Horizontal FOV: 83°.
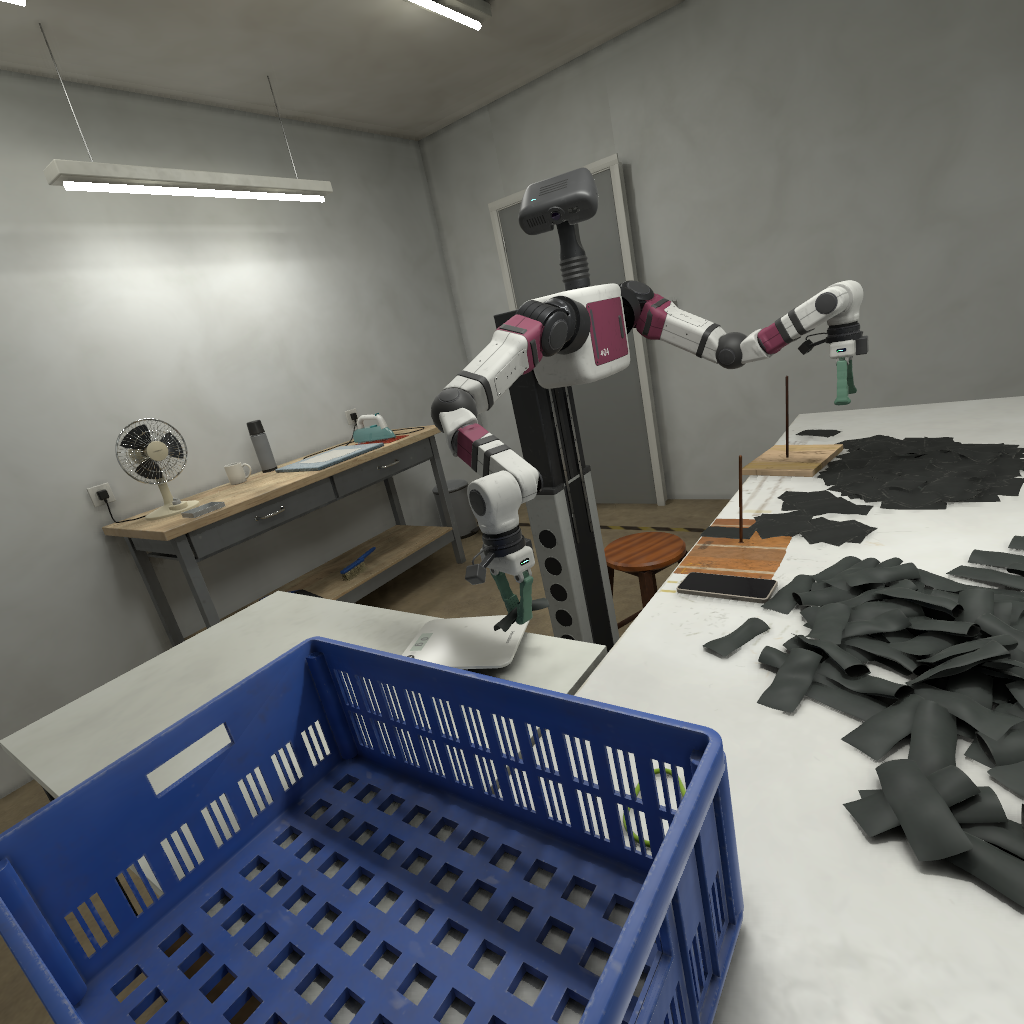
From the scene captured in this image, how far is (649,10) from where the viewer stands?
2844 mm

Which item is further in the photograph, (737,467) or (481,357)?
(737,467)

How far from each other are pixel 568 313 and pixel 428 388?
296.3 cm

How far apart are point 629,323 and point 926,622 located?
974 mm

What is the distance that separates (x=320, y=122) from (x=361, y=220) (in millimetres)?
527

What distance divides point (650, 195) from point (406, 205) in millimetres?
1628

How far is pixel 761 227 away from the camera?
298.7cm

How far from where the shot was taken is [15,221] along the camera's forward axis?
2233mm

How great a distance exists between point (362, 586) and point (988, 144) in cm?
340.1

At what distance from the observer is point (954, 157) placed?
2493 mm

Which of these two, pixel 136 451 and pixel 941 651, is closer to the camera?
pixel 941 651

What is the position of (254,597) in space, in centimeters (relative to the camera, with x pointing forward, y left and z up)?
(303.1, 135.3, -44.9)

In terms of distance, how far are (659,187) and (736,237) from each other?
51.9 centimetres

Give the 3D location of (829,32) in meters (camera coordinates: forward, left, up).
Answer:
(2.572, -1.415, 2.137)

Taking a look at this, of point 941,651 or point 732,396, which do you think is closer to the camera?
point 941,651

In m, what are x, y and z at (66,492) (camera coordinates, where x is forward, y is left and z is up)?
(2.374, 1.833, 0.080)

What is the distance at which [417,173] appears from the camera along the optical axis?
3928mm

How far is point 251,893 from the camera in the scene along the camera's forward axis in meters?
0.63

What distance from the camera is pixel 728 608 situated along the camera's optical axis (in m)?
1.00

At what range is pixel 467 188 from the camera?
384.8 cm

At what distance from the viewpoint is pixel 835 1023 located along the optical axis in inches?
16.91

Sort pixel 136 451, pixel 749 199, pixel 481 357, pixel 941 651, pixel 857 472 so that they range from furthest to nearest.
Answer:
pixel 749 199 > pixel 136 451 > pixel 857 472 > pixel 481 357 > pixel 941 651

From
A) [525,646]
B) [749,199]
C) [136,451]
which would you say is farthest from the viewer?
[749,199]
